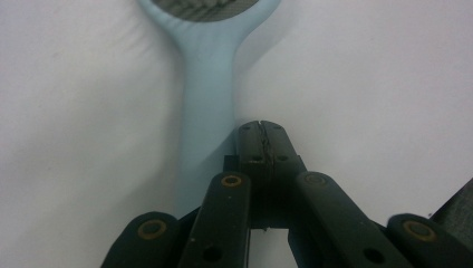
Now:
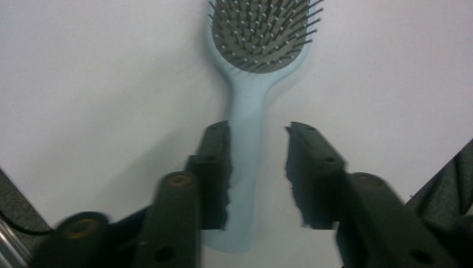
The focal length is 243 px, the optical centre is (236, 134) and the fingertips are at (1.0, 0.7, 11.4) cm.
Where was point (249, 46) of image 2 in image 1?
out of view
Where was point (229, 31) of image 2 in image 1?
out of view
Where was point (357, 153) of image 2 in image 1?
[353, 150]
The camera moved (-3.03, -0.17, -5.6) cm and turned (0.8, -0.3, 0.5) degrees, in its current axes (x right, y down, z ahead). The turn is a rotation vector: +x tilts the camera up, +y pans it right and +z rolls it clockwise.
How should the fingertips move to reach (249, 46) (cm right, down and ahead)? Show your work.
Same point in image 1: out of view, so can't triangulate
Depth by eye ≈ 15.2 cm
Right of the camera = (x - centre x) · depth / focal length = (249 - 236) · 15.2 / 243 = 0.8 cm
Down from the camera = (y - centre y) · depth / focal length = (46 - 134) · 15.2 / 243 = -5.5 cm
From the fingertips = (right, down, depth) - fingertips = (0.8, -5.5, 15.2) - (1.0, 0.7, 11.4) = (-0.2, -6.2, 3.8) cm
Between the fingers? no
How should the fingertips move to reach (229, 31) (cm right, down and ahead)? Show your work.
Same point in image 1: out of view, so can't triangulate
Depth by eye ≈ 15.2 cm
Right of the camera = (x - centre x) · depth / focal length = (229 - 236) · 15.2 / 243 = -0.4 cm
Down from the camera = (y - centre y) · depth / focal length = (31 - 134) · 15.2 / 243 = -6.4 cm
From the fingertips = (right, down, depth) - fingertips = (-0.4, -6.4, 15.2) - (1.0, 0.7, 11.4) = (-1.4, -7.1, 3.8) cm
Between the fingers? no
